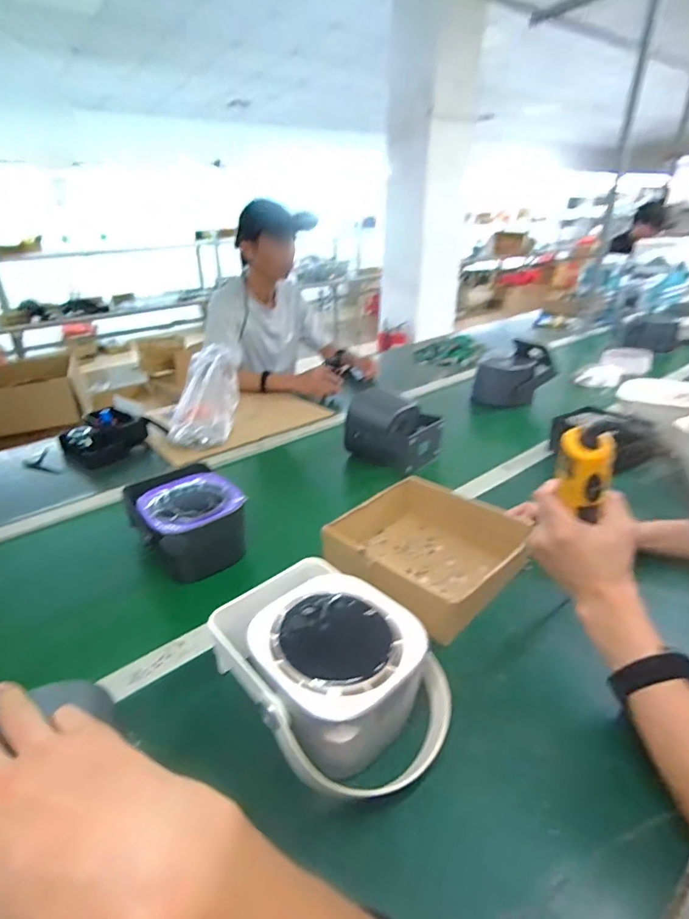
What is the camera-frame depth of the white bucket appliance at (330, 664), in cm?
44.2
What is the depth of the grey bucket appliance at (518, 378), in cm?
124.2
